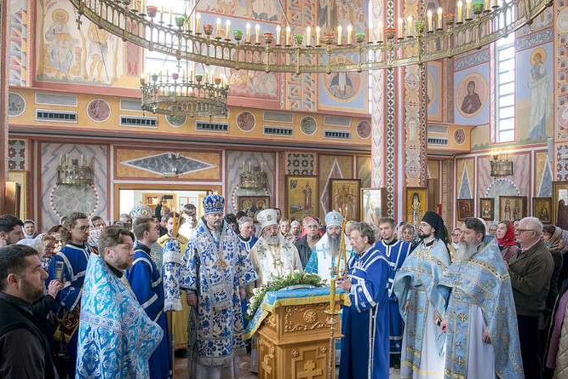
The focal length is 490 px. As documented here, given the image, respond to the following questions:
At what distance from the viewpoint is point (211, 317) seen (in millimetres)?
5079

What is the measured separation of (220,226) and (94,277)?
2250 millimetres

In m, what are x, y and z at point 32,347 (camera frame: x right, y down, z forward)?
(-1.09, 0.69, 2.20)

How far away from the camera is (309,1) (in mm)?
15697

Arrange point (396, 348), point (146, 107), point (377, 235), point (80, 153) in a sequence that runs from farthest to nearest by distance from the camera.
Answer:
point (80, 153) > point (146, 107) > point (396, 348) > point (377, 235)

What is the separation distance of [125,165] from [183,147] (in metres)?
1.57

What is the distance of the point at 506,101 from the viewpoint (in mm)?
15774

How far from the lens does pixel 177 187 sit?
1369 centimetres

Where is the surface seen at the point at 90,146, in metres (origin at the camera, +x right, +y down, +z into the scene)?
(-4.97, -1.12, 12.87)

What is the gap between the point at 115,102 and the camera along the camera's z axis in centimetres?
1174

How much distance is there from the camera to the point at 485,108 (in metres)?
16.4

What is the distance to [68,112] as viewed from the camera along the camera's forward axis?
1131 cm

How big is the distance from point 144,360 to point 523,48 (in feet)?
50.4

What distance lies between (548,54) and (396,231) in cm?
957

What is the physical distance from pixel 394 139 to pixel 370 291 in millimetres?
5945

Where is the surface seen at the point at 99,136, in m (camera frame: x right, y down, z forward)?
(-4.51, -1.29, 12.20)

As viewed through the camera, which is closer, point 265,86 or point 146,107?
point 146,107

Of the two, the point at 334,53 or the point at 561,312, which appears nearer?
the point at 561,312

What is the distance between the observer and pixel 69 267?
4203 mm

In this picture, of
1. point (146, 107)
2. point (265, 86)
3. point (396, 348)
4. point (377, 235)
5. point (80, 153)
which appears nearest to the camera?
point (377, 235)

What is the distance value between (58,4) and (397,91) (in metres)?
9.27

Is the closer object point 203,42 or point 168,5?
point 203,42

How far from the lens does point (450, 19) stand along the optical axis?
4780 mm
